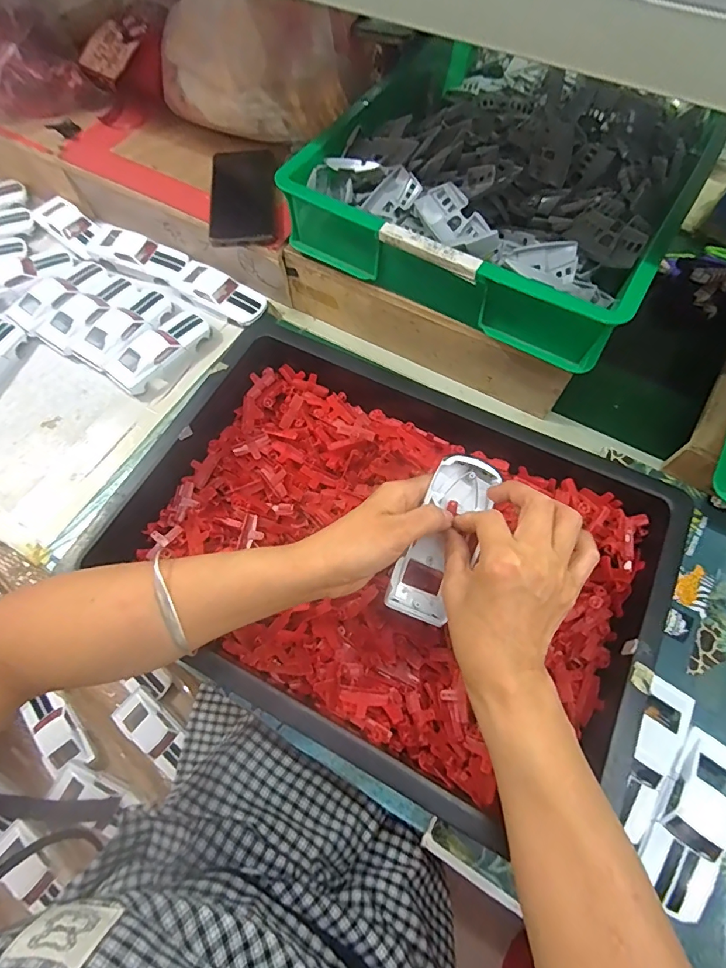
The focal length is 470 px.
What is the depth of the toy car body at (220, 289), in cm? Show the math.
Opposite edges: (180, 272), (261, 316)
Real size ~ 12.2 cm
Size in the image = sqrt((261 - 180)**2 + (316 - 272)**2) = 92 px
Depth = focal length * real size / size in the image = 470 * 12.2 / 92 = 62.3 cm
